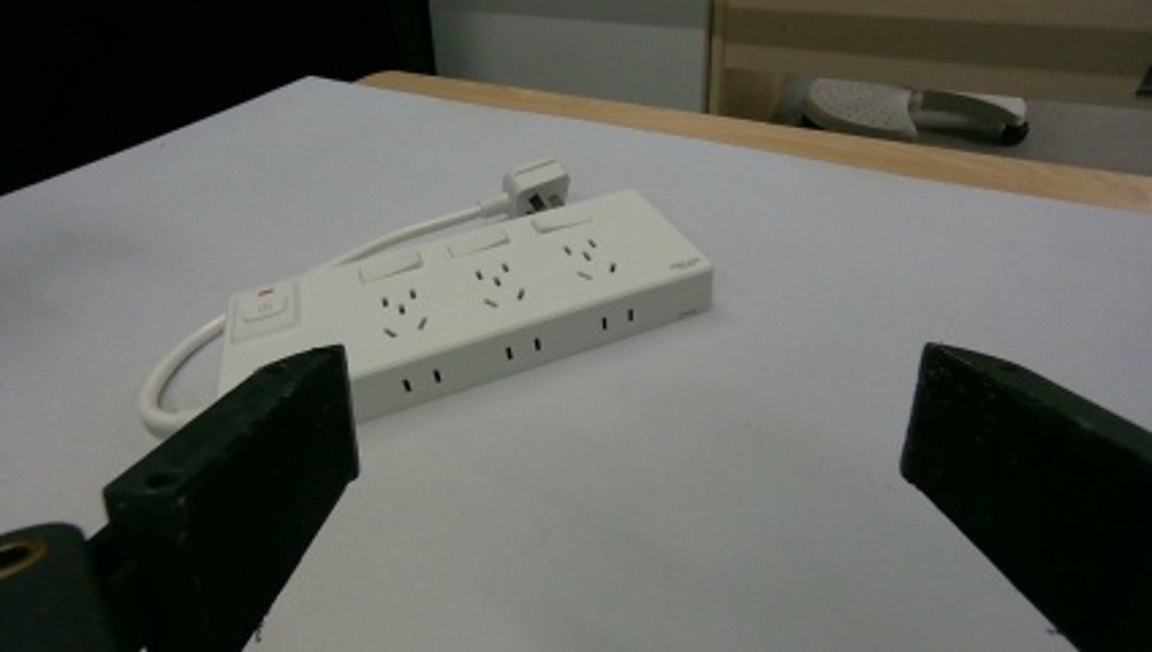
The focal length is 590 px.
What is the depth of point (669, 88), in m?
1.526
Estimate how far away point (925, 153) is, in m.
0.428
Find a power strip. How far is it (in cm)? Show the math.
Location: (476, 308)
Edges: (141, 389), (667, 222)
Size in pixels = √((667 − 141)² + (389 − 222)²) = 552 px
Real size ≈ 25.3 cm
Depth = focal length × real size ÷ size in pixels = 590 × 25.3 ÷ 552 = 27.0 cm
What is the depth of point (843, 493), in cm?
19.9
